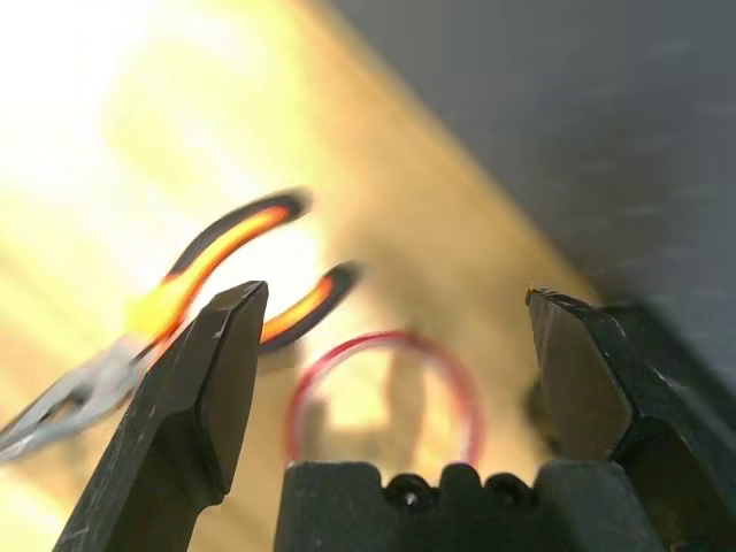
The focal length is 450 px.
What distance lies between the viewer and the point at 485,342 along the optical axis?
0.226 m

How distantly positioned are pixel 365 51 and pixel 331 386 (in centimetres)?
16.4

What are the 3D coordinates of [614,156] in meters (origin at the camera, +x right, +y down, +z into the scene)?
(0.098, -0.045, 0.175)

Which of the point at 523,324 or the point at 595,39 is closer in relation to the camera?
the point at 595,39

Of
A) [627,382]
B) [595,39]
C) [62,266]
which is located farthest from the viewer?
[62,266]

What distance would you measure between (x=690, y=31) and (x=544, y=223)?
111 mm

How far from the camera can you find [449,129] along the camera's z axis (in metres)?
0.228

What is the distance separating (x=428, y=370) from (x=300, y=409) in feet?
0.204

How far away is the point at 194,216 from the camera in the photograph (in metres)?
0.203

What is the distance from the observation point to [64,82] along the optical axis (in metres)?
0.199

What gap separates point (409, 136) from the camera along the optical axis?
236mm

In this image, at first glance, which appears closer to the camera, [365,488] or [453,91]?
[365,488]

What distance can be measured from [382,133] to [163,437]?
191 millimetres

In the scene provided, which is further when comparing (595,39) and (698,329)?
(698,329)

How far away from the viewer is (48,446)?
175 millimetres

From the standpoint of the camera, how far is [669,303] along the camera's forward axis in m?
0.209

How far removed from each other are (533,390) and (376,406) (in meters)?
0.081

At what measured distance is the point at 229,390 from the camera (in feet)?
0.304

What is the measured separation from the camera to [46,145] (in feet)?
0.634

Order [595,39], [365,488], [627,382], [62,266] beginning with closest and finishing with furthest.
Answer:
[365,488], [627,382], [595,39], [62,266]

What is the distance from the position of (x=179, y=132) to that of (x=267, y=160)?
0.041 m

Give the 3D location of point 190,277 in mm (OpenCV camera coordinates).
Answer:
(-73, 2, 196)

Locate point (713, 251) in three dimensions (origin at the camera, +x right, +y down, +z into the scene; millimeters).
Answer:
(137, -8, 176)
